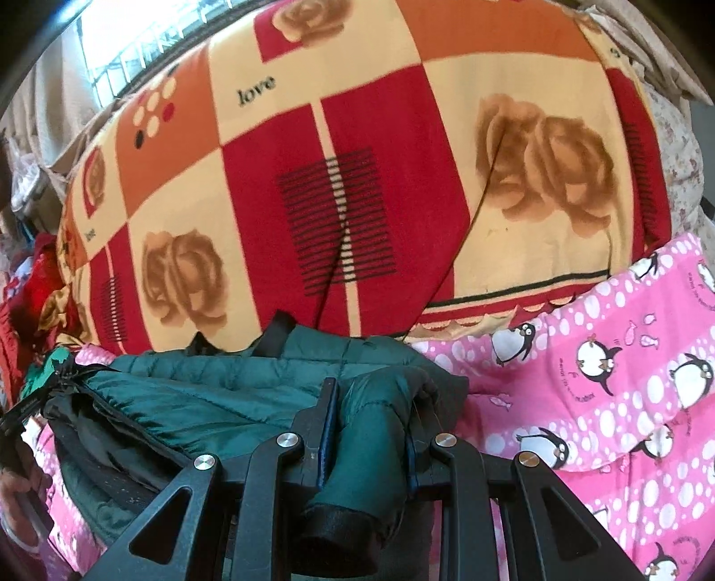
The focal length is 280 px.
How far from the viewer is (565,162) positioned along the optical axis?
209mm

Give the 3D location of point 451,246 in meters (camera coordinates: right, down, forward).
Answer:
(0.092, -0.071, 0.262)

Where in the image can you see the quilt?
[625, 380]

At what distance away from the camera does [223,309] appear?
1.095 feet

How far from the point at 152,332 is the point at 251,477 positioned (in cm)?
46.2

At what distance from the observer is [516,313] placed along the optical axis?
258 millimetres

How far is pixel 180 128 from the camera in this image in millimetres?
259

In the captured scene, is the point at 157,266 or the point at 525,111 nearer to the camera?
the point at 525,111

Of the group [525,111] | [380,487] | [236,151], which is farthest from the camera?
[236,151]

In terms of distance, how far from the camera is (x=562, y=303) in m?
0.231

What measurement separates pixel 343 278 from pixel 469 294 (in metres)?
0.134

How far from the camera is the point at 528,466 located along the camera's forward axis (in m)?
0.061

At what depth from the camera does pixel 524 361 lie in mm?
235

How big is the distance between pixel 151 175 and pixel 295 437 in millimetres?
453

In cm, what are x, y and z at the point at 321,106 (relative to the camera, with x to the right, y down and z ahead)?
(-4.2, -23.1, 23.7)

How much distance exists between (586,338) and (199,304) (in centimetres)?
46.5

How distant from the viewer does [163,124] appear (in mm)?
258

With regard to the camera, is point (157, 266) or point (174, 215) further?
point (157, 266)
